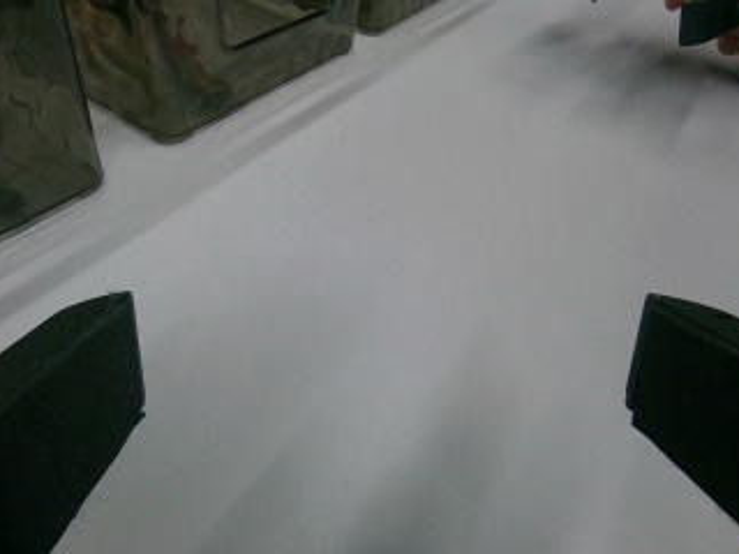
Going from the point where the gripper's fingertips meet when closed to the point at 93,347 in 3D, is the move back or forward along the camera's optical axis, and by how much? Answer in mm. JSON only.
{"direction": "back", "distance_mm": 42}

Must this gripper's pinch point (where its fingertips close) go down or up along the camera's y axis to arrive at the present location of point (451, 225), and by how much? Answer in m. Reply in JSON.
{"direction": "up", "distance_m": 0.029}

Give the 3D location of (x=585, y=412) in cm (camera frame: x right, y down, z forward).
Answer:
(6.7, 4.2, 16.0)

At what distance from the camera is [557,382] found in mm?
166

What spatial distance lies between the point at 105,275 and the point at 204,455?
0.242 feet

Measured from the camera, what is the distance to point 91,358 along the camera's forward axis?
0.233 ft

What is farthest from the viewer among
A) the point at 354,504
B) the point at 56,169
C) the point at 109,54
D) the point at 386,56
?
the point at 386,56

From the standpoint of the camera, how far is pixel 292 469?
0.132m

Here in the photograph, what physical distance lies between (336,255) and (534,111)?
0.557 ft

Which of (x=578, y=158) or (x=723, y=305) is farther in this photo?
(x=578, y=158)

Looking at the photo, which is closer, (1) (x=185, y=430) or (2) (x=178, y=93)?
(1) (x=185, y=430)

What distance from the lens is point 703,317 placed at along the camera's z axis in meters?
0.079

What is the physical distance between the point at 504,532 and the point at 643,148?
23.2cm

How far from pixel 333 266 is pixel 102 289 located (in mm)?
79

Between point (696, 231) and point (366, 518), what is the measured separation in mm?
203

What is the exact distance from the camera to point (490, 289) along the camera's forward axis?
190mm

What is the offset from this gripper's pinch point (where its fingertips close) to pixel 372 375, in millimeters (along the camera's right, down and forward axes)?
(-2, 23, 42)

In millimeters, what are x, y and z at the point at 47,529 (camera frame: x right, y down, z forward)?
(-42, 33, 63)

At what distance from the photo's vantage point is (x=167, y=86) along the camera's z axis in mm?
199

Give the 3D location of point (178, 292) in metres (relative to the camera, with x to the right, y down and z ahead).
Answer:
(-0.064, 0.005, 0.164)

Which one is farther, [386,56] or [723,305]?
[386,56]

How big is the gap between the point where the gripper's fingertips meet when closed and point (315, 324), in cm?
5.6

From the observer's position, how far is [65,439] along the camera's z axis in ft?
0.218

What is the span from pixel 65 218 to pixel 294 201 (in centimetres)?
8.6

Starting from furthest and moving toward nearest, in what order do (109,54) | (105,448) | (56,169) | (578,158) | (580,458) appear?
(578,158) → (109,54) → (56,169) → (580,458) → (105,448)

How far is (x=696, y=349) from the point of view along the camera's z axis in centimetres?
7.6

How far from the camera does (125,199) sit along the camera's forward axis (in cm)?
18.9
